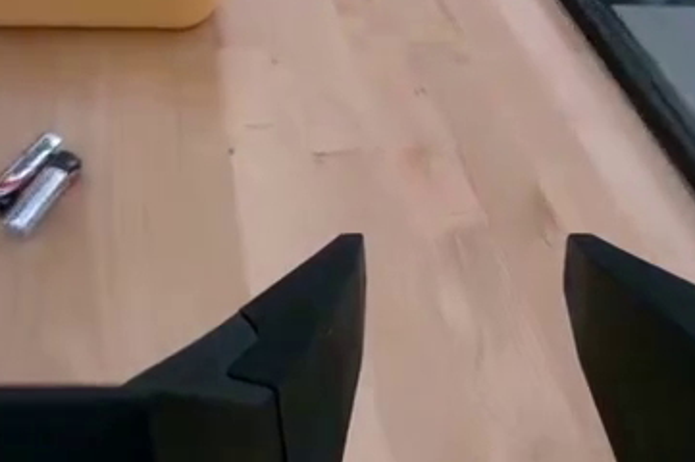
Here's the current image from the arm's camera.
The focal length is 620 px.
Q: Left/right offset of the black frame rail seen at (655, 91) with respect to the end effector?
A: right 175mm
Q: By how much should the gripper move forward to bring its tips level with the black frame rail seen at (655, 91)?
A: 356mm
